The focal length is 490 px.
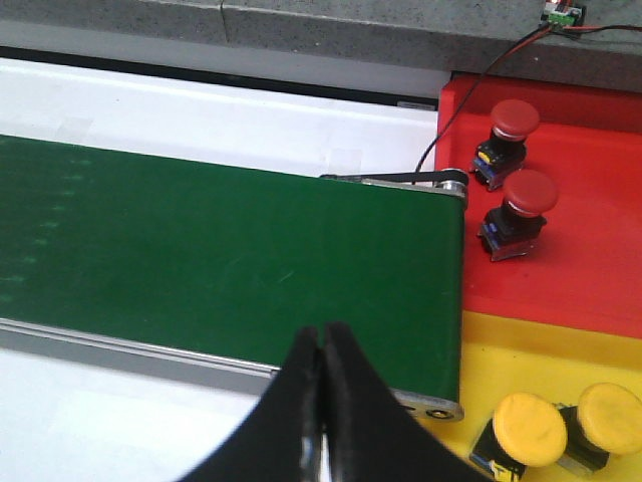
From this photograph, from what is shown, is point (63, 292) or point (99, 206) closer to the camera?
point (63, 292)

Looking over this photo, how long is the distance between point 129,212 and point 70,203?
0.05m

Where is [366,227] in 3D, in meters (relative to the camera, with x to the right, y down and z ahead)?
(0.035, -0.002, 0.350)

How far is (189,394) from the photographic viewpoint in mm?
357

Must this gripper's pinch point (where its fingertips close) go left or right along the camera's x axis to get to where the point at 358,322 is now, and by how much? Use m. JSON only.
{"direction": "right", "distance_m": 0.023}

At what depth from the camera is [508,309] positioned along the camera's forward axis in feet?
1.16

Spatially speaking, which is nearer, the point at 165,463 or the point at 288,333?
the point at 288,333

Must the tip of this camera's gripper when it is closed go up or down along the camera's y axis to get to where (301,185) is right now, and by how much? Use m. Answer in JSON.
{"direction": "up", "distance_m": 0.065}

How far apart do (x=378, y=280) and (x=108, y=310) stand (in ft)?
0.57

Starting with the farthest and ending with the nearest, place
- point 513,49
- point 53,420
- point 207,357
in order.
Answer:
point 513,49
point 53,420
point 207,357

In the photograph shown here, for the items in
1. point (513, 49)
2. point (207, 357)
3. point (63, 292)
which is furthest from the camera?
point (513, 49)

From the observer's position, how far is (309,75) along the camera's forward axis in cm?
52.1

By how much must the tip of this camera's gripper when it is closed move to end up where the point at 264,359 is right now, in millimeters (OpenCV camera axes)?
(-35, 47, 182)

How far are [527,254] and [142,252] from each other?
303 mm

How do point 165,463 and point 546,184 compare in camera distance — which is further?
point 546,184

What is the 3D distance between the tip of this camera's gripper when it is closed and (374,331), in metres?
0.20

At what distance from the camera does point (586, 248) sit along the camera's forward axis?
0.42 metres

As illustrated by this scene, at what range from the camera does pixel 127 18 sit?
48.1 centimetres

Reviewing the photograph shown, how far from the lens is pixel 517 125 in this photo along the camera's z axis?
0.40 meters

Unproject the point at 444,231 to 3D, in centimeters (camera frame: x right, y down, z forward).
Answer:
(8.9, 0.1, 34.7)

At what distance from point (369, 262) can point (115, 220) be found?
0.603 ft

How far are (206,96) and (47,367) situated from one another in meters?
0.30

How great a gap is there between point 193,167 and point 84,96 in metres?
0.23

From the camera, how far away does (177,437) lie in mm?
341

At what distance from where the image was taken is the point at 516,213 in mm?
359

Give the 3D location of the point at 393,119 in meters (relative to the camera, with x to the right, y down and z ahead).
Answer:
(0.078, -0.112, 0.505)

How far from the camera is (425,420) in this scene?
32.4 cm
